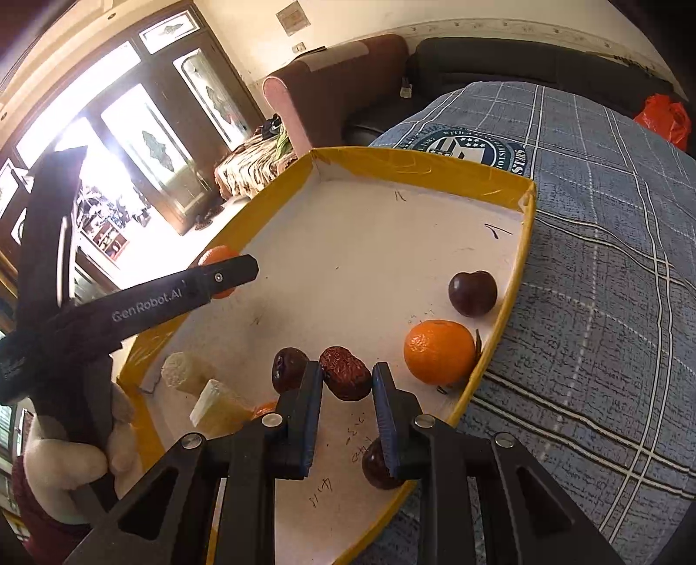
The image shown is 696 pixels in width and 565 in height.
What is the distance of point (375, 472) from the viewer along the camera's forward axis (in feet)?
0.329

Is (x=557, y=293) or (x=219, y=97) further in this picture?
(x=219, y=97)

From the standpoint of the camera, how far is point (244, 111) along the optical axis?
2.355m

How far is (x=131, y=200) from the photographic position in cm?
312.1

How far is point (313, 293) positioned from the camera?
19.7 cm

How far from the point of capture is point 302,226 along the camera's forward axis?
0.793 ft

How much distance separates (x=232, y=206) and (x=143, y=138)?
1316 mm

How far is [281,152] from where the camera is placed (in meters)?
1.478

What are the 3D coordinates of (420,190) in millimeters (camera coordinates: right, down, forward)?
(69, -99, 219)

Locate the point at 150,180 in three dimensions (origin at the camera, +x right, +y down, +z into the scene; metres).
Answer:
(-1.978, -1.223, 2.003)

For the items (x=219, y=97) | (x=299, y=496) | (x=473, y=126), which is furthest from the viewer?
(x=219, y=97)

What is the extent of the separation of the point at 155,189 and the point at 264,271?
2868 millimetres

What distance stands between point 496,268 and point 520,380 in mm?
77

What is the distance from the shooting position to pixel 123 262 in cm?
314.0

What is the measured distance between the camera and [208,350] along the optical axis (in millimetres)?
199

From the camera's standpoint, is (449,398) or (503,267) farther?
(503,267)

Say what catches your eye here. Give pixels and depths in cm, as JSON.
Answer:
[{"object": "dark plum", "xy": [473, 294], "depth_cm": 13.5}, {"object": "wrinkled red date", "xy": [346, 373], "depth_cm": 11.1}, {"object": "orange", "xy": [215, 255], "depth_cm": 15.6}]

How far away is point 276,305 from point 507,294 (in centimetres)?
15.9
